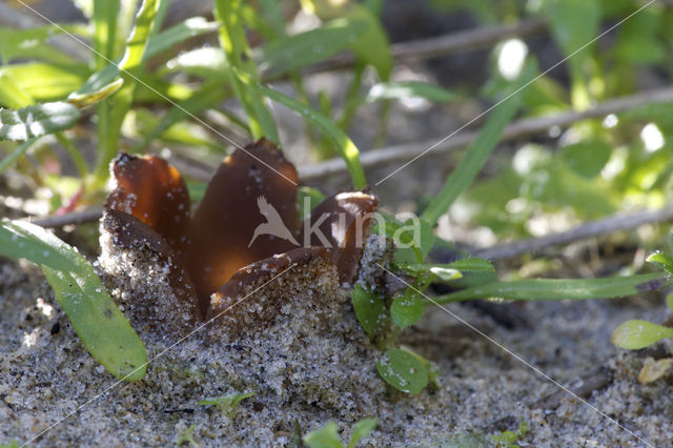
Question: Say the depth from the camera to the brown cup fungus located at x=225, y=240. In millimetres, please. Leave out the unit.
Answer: 156

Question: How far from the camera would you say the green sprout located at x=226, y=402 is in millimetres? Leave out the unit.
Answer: 136

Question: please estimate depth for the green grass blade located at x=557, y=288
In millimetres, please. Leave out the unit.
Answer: 157

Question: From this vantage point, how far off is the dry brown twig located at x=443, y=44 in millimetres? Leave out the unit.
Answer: 234

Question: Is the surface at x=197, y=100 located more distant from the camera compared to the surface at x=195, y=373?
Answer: Yes.

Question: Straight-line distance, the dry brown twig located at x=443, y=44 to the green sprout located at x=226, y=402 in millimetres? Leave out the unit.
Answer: 124

